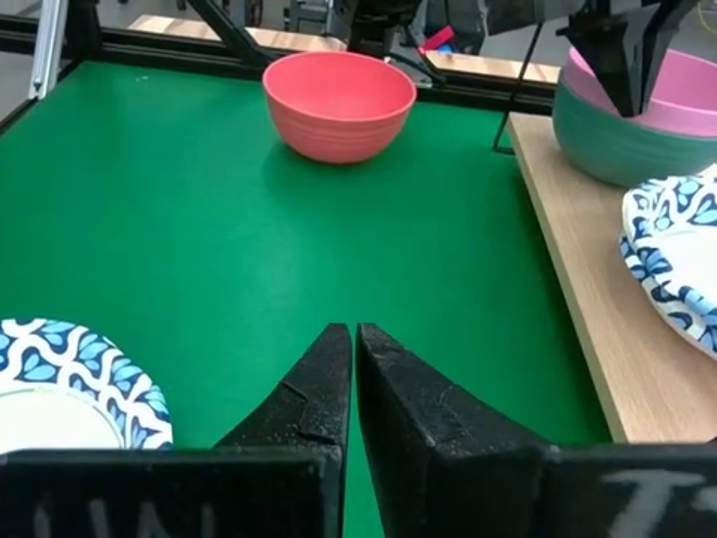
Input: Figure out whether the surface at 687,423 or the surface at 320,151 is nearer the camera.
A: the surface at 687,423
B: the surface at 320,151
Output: A
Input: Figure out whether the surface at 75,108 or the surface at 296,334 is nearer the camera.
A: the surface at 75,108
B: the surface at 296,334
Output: B
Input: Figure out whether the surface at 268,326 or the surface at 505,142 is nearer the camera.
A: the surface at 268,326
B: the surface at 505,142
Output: A
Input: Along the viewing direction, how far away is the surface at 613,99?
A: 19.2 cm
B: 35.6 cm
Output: B
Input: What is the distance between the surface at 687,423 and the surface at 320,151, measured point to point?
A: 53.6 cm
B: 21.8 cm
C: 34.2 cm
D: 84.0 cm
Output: C
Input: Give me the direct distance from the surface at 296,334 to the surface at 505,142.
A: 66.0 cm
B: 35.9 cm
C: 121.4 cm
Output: B
